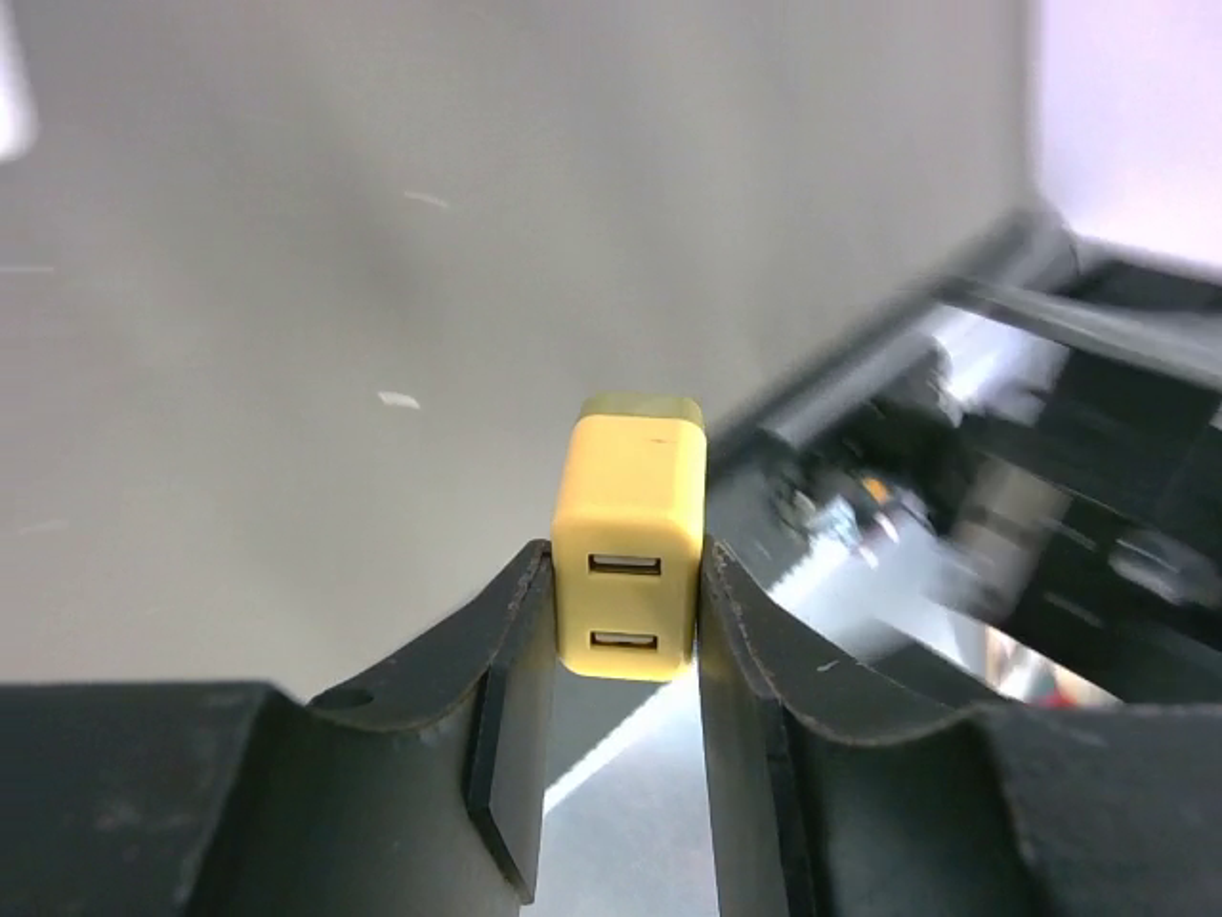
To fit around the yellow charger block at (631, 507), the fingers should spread 2.5 centimetres.
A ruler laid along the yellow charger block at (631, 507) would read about 5.4 centimetres.
